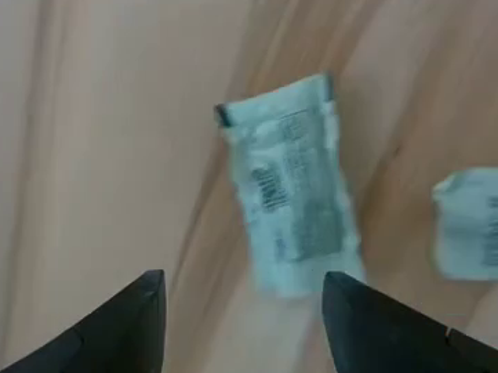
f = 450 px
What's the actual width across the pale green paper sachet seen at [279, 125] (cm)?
Roughly 2.8 cm.

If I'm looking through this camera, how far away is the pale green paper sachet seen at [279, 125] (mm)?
Approximately 113 mm.

